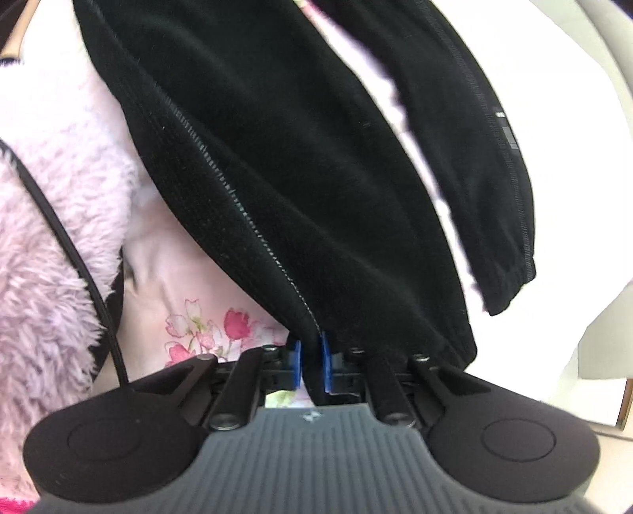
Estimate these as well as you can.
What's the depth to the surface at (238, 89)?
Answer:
0.182 m, roughly.
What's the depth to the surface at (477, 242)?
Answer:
0.272 m, roughly.
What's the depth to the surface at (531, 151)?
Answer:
0.354 m, roughly.
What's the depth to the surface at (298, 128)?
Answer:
0.198 m, roughly.
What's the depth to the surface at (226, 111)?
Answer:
0.183 m, roughly.
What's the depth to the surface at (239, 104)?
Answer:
0.184 m, roughly.
